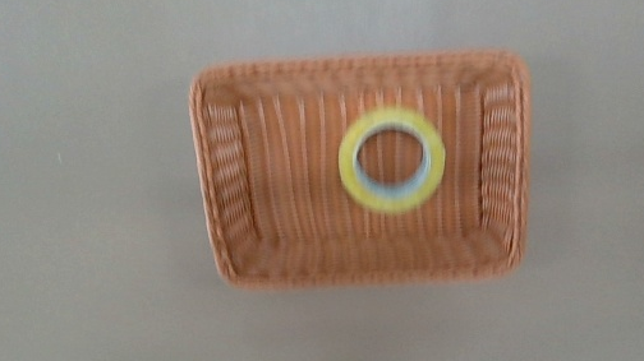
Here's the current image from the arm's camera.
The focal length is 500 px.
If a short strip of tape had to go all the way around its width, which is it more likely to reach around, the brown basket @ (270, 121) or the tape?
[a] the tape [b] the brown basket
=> [a] the tape
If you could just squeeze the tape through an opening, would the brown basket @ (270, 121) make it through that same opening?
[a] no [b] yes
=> [a] no
